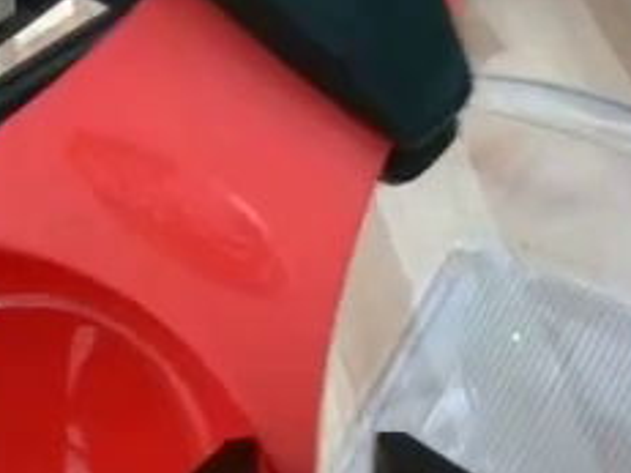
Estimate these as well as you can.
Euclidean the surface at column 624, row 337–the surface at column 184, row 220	26 centimeters.
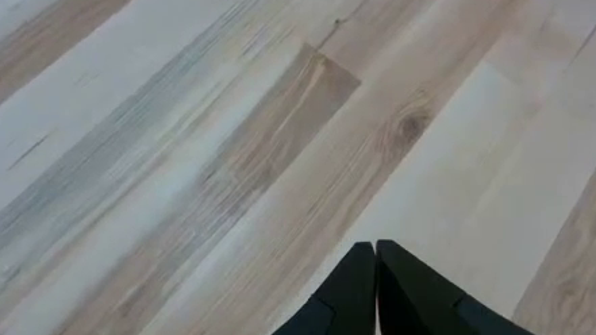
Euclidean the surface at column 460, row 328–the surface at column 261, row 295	15 centimeters.
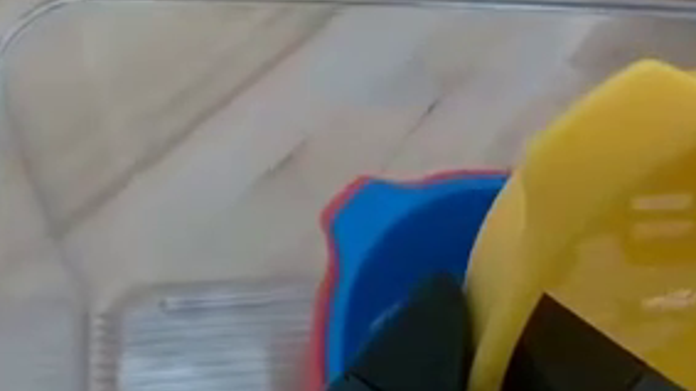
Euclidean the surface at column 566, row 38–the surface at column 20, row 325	20 centimeters.
